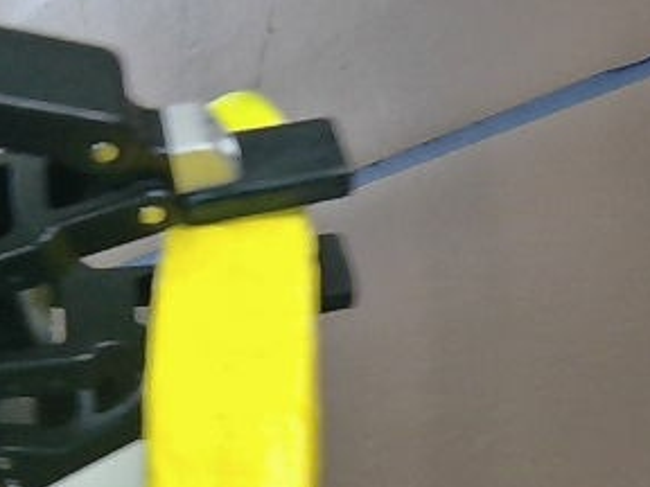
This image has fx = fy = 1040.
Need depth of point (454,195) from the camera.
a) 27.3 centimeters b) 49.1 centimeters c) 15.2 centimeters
b
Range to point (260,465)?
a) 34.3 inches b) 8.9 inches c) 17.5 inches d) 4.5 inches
b
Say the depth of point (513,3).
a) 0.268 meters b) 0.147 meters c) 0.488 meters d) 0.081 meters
c
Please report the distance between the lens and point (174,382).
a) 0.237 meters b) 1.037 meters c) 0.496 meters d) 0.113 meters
a
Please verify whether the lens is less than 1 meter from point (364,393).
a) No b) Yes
b
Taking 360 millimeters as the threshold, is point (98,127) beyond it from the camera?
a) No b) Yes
a
